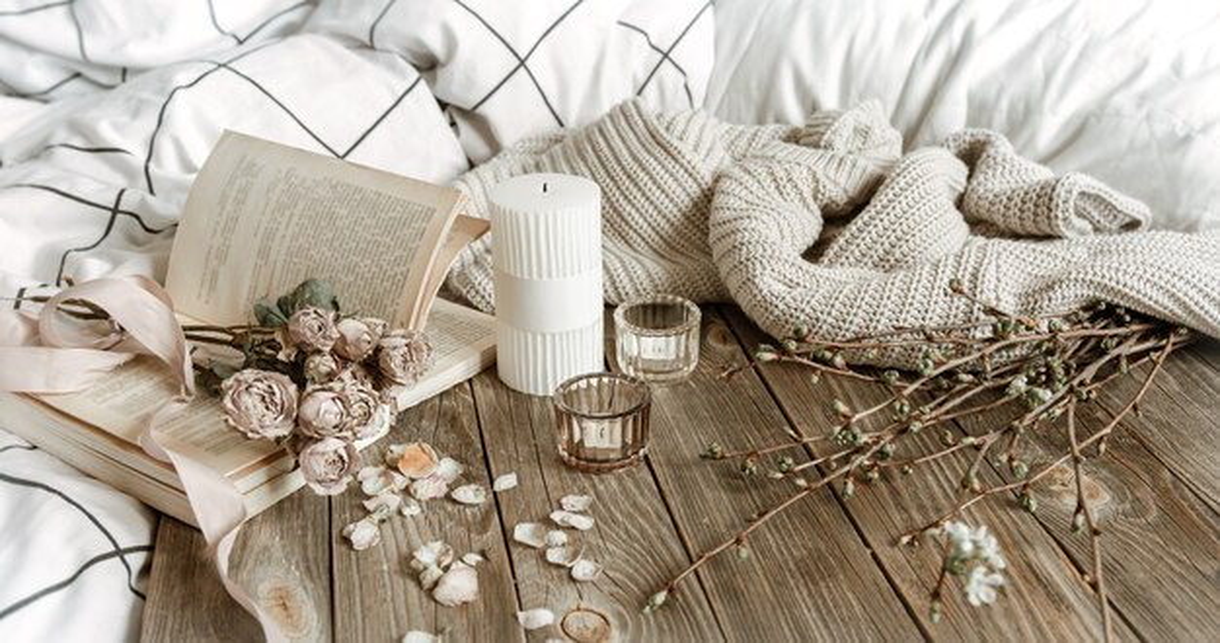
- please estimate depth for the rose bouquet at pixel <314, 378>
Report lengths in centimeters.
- 99.3 centimeters
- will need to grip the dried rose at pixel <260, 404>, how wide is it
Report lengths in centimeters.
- 4.6 centimeters
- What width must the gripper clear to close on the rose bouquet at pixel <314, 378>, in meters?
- 0.115 meters
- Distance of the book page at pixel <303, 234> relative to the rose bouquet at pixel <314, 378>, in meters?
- 0.155 meters
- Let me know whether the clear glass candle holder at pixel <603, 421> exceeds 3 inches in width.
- no
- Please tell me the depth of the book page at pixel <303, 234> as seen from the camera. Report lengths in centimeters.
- 111.5 centimeters
